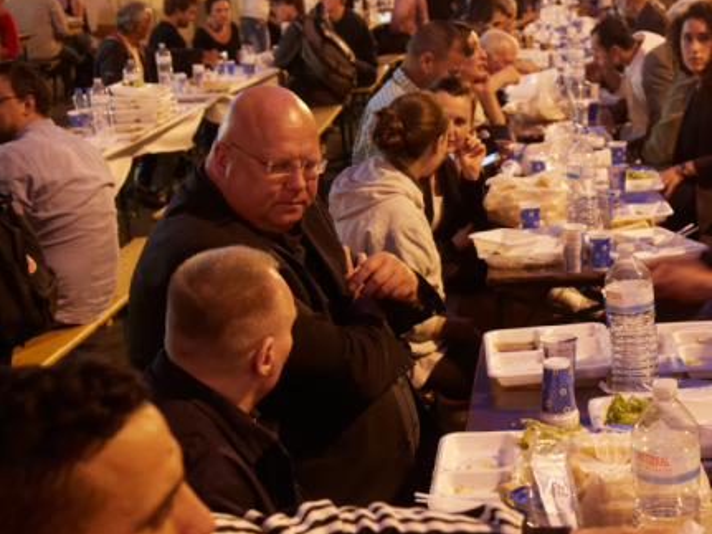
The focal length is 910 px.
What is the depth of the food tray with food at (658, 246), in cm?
365.7
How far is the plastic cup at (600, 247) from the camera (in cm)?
347.5
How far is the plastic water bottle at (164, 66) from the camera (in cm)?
777.3
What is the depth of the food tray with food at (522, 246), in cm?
374.2
